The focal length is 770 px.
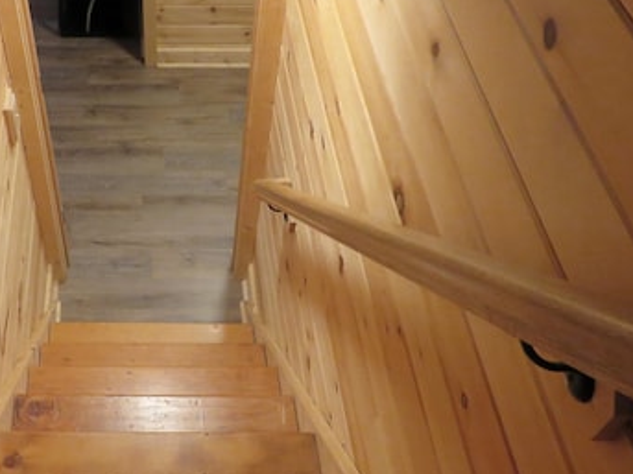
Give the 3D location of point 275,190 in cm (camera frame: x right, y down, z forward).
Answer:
(-12, -13, 223)

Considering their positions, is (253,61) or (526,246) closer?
(526,246)

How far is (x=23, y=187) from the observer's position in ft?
9.38

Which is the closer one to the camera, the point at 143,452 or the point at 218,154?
the point at 143,452

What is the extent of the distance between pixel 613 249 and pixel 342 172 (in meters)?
1.17

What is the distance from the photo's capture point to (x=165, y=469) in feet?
6.88

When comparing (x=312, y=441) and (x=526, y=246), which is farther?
(x=312, y=441)

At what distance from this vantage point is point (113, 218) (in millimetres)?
4200

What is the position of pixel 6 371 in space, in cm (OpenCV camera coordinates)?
(-103, 45, 246)

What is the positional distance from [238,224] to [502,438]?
2.78 m

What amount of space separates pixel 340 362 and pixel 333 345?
0.09 meters

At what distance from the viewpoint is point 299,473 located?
2162mm

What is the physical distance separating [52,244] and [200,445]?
172 cm

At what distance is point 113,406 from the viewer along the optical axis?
2.57 meters

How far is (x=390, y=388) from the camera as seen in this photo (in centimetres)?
155

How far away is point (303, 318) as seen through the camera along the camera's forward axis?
8.37ft

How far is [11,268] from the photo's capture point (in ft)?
8.50

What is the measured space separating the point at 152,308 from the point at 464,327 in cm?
293

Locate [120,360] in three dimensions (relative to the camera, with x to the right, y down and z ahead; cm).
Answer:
(-81, 51, 310)

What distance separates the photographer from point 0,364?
2.37m

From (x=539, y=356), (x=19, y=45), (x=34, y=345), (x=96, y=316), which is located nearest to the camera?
(x=539, y=356)

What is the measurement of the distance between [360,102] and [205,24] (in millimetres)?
3535

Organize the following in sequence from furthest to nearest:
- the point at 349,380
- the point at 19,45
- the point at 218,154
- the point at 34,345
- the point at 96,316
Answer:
the point at 218,154
the point at 96,316
the point at 34,345
the point at 19,45
the point at 349,380
